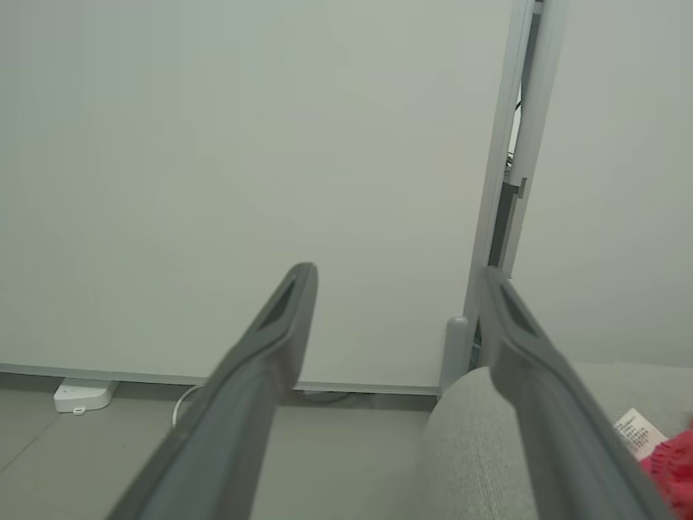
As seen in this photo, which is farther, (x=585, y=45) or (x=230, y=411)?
(x=585, y=45)

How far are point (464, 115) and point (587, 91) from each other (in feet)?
0.613

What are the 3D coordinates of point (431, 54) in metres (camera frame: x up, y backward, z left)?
(0.294, -0.560, -0.120)

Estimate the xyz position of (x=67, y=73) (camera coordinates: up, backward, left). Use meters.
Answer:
(0.268, -0.616, 0.400)

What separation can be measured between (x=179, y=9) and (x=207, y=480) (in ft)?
2.185

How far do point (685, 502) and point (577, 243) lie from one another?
538mm

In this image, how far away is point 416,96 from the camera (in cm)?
58.2

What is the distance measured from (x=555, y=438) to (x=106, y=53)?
730mm

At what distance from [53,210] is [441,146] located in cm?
63.1

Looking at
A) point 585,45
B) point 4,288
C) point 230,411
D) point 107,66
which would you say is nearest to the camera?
point 230,411

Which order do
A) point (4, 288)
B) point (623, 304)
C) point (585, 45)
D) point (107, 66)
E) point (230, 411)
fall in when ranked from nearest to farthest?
point (230, 411)
point (585, 45)
point (107, 66)
point (623, 304)
point (4, 288)

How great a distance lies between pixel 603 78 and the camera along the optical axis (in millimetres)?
542

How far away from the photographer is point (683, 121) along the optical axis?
55.0 centimetres

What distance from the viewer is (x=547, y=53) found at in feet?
1.764

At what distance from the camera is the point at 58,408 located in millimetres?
830

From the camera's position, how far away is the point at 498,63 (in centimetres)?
55.4

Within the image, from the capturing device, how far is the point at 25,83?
2.056ft

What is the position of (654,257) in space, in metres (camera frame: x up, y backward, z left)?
(0.005, -0.638, -0.540)

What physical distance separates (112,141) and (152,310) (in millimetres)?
291

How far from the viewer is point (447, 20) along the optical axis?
540mm

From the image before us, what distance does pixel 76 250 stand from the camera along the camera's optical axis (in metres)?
0.725

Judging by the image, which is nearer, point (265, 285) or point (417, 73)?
point (417, 73)
